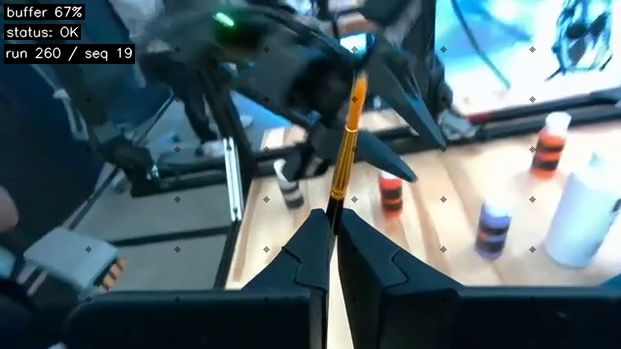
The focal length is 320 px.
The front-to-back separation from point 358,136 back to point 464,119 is 0.344 m.
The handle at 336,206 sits 0.104 m from the camera.
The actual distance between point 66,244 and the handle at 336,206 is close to 0.837 m.
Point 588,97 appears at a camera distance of 0.588 m.
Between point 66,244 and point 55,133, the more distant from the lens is point 55,133.
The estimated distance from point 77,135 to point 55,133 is 0.122 m.
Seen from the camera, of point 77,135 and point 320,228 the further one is point 77,135.
